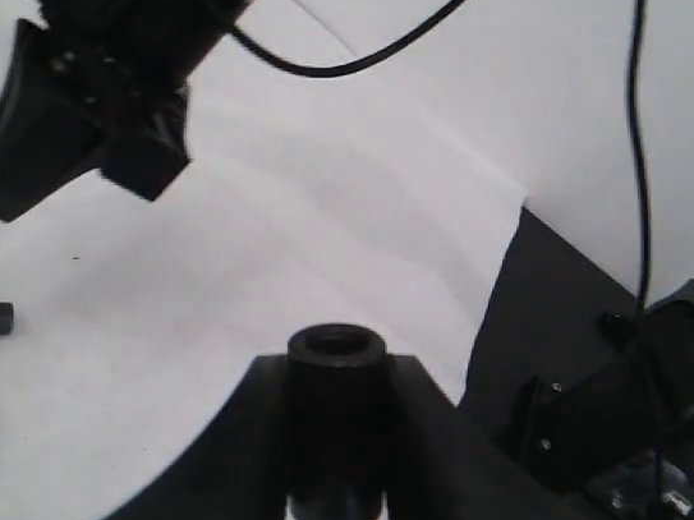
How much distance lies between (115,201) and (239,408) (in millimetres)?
385

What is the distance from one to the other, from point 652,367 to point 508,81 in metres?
0.370

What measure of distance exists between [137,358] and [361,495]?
0.968 ft

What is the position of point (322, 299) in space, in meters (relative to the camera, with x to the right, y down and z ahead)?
(-0.019, 0.030, 0.484)

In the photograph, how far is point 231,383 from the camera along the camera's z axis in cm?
39.8

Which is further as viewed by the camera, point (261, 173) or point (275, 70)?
point (275, 70)

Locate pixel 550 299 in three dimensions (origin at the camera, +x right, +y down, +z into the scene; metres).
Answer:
(0.211, 0.041, 0.670)

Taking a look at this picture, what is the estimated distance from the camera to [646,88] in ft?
2.160

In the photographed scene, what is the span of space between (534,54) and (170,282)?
476mm

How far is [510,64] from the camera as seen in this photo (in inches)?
27.46

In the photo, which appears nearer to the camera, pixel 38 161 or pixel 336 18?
pixel 38 161

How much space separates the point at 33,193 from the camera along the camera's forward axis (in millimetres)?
221

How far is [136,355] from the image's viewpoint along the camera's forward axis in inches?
14.80

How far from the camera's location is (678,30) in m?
0.618

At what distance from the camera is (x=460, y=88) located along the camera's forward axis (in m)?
0.734

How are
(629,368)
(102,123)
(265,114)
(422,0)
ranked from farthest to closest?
(422,0) > (265,114) > (629,368) > (102,123)

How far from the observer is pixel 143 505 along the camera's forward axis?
0.233 feet

